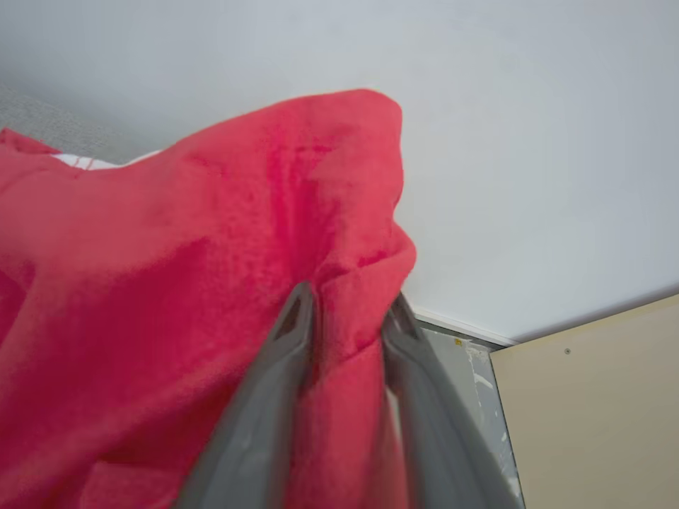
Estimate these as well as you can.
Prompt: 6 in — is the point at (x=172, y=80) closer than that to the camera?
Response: No

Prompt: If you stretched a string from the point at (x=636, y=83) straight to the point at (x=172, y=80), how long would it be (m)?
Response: Around 0.448 m, point to point.

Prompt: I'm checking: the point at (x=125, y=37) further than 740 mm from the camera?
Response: No

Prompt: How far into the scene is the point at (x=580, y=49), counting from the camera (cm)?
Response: Somewhere near 31.2 cm.

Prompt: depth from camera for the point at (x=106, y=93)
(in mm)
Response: 344 mm, roughly.

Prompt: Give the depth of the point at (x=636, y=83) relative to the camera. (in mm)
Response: 332 mm, roughly.

